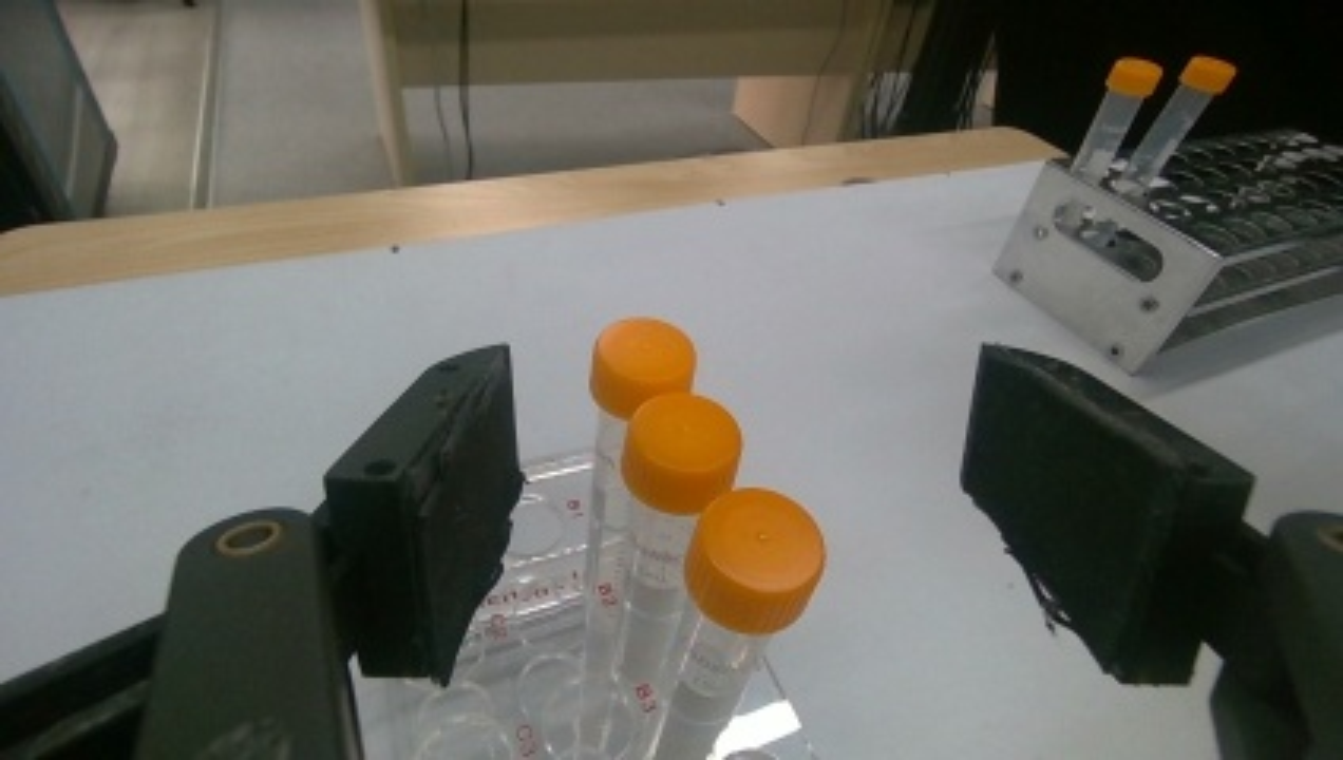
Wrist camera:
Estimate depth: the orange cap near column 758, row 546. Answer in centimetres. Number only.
10.6
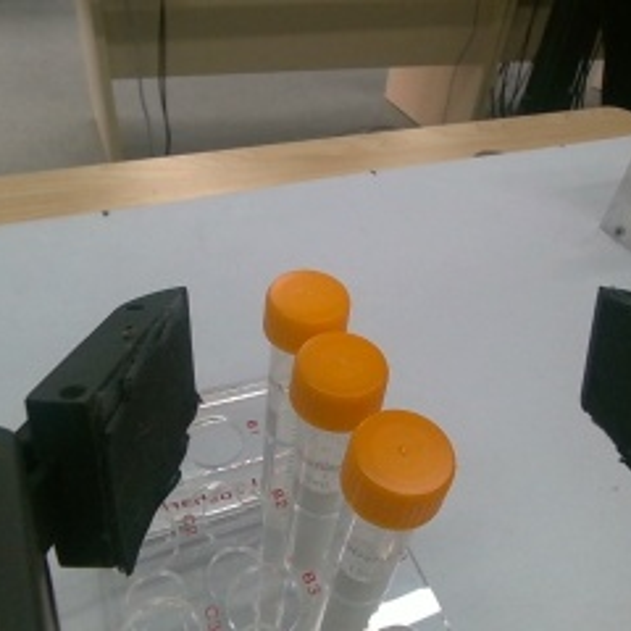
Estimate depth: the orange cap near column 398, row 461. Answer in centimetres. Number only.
10.6
